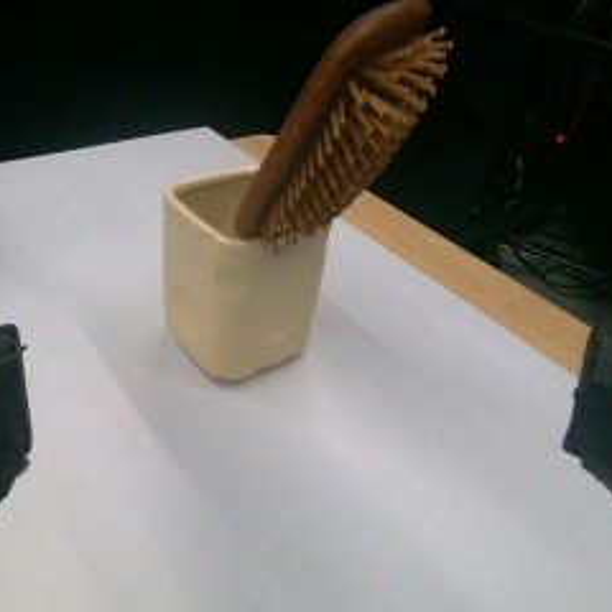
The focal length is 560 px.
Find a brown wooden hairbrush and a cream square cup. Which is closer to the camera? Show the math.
Brown wooden hairbrush: at (348, 121), depth ≈ 22.1 cm
Cream square cup: at (240, 281), depth ≈ 30.4 cm
Compare the depths: 22.1 < 30.4
Closer: brown wooden hairbrush
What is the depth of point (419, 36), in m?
0.215
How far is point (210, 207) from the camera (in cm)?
35.8
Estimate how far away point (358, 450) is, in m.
0.328
